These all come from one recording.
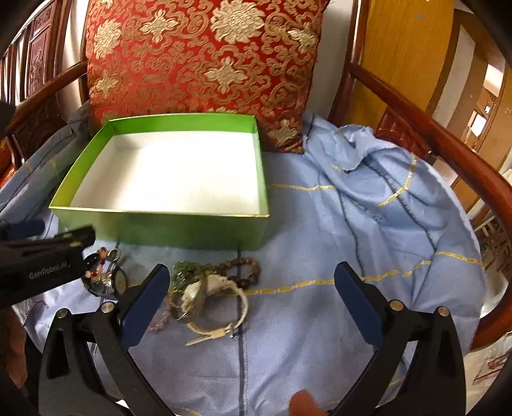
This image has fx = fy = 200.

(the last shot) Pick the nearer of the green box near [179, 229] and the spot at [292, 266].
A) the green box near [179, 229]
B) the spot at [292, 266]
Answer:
A) the green box near [179, 229]
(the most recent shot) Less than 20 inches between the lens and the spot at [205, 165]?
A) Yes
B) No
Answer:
A) Yes
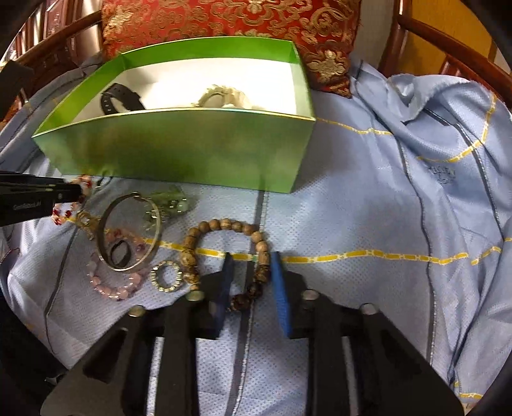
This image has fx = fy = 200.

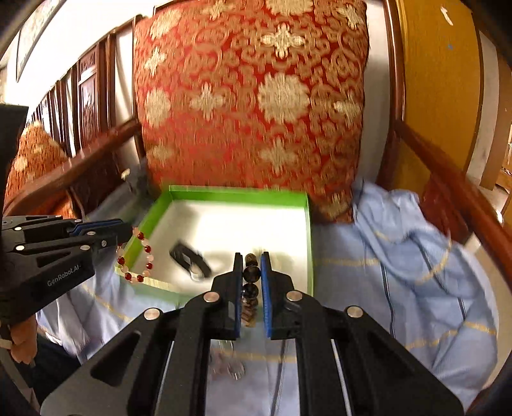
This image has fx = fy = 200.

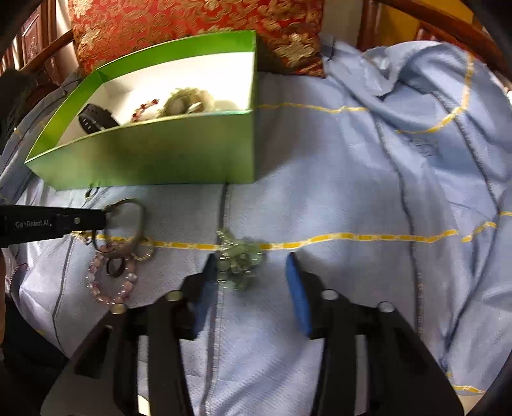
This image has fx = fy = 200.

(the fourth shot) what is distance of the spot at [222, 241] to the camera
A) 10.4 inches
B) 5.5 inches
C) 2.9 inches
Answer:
B) 5.5 inches
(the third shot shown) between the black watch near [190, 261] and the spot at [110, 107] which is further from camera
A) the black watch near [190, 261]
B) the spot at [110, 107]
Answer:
B) the spot at [110, 107]
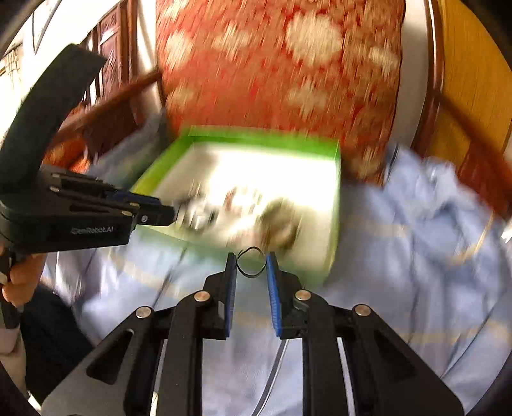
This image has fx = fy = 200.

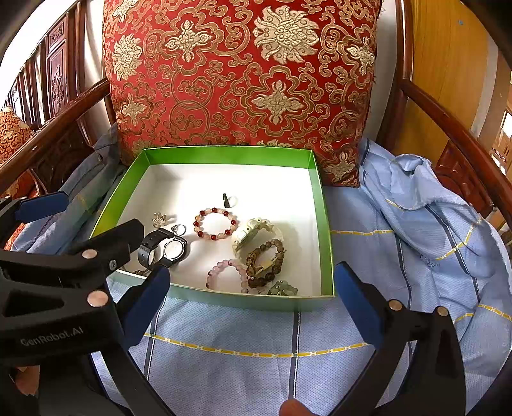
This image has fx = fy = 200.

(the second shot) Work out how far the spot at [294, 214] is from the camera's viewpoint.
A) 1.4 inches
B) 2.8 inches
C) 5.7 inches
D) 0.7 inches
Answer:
C) 5.7 inches
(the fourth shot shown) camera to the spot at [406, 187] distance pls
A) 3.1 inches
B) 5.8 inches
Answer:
B) 5.8 inches
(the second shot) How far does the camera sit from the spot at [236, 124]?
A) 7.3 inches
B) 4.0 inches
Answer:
B) 4.0 inches
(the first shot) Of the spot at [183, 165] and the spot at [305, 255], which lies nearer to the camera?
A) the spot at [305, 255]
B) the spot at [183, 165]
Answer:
A) the spot at [305, 255]
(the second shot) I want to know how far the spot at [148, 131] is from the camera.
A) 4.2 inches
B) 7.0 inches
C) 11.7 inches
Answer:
A) 4.2 inches
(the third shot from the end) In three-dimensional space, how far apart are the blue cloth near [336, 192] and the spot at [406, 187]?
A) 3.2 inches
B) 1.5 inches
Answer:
A) 3.2 inches
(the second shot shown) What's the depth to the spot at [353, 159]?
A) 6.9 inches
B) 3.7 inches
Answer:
A) 6.9 inches
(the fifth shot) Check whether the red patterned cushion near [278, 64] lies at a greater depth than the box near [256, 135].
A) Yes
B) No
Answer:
B) No
